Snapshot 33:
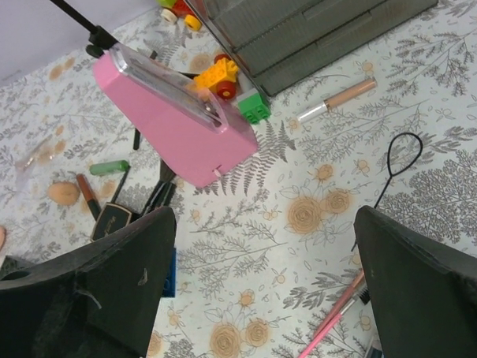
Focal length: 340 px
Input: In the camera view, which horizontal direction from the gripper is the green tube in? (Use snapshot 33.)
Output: left
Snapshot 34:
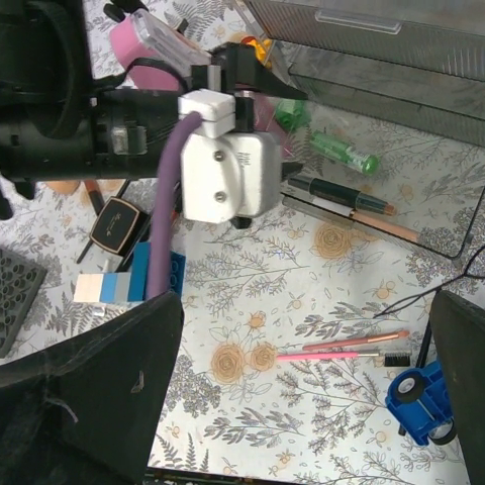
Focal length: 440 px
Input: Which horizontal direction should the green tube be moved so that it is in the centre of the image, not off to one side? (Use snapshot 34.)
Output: left
